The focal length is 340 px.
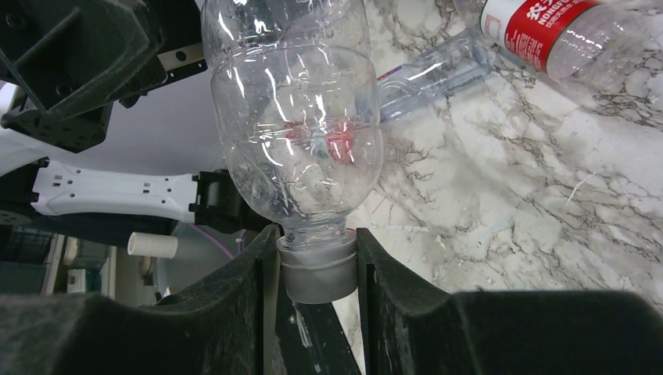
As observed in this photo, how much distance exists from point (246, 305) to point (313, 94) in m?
0.069

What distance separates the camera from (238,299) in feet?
0.249

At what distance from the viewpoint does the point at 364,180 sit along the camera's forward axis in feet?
0.413

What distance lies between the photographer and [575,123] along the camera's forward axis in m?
0.303

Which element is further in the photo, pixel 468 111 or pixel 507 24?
pixel 468 111

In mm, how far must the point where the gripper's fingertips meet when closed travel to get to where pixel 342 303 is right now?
328

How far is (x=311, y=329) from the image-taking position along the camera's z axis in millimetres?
476

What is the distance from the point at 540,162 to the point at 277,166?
0.965ft

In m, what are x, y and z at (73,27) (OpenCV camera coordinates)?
(-0.097, -0.061, 0.125)

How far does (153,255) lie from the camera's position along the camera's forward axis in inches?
34.47

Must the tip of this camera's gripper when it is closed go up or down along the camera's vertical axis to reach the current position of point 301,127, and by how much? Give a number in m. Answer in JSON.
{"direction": "up", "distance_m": 0.039}

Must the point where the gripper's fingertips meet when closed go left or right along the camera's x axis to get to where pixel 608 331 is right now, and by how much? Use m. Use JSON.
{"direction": "right", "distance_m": 0.033}

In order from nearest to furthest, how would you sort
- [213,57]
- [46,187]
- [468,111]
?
[213,57] < [468,111] < [46,187]

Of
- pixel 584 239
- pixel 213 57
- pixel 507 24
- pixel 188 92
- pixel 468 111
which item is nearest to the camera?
pixel 213 57

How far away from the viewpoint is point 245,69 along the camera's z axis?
0.363 feet

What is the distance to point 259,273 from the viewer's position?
96 millimetres

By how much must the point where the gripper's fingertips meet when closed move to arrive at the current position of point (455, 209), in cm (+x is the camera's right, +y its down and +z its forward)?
(13.9, 0.3, 21.8)

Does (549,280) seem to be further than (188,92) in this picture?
No

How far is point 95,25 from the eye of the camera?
4.63 inches

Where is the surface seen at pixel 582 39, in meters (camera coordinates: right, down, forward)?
(0.194, -0.117, 0.260)

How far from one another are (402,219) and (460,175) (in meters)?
0.087

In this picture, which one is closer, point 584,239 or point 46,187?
point 584,239

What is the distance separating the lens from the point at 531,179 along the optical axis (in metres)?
0.319

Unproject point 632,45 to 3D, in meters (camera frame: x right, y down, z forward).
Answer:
(0.254, -0.123, 0.286)

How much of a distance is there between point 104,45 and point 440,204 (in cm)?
33.7

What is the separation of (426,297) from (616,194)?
0.944 ft

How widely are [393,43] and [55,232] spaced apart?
2.660 feet
